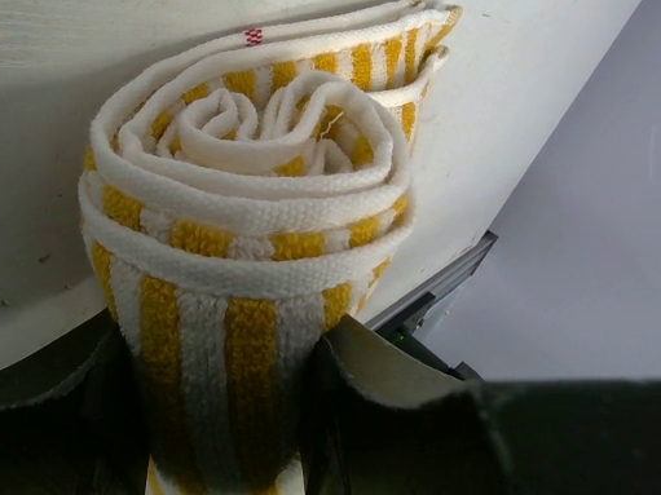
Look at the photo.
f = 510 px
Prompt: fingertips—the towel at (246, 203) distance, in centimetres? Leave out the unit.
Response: 6.3

